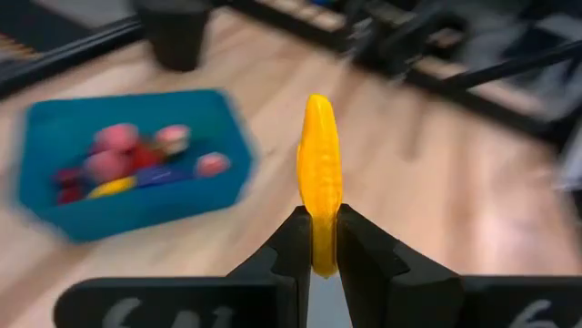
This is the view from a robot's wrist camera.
### Which way, rightward or leftward in the camera's view, must the teal tupperware at pixel (196, 197) be slid to knock into the yellow toy banana at pixel (320, 178)?
Rightward

### Compared with the teal tupperware at pixel (196, 197), does the yellow toy banana at pixel (320, 178) need the focus ring turned more toward minimum focus?
Yes

### To keep the yellow toy banana at pixel (320, 178) from colliding with the teal tupperware at pixel (196, 197), which sideways direction in the image should it not be moved, right or left?
Left

### Would the yellow toy banana at pixel (320, 178) need a longer hook than the teal tupperware at pixel (196, 197) to pull it in to the camera?
No

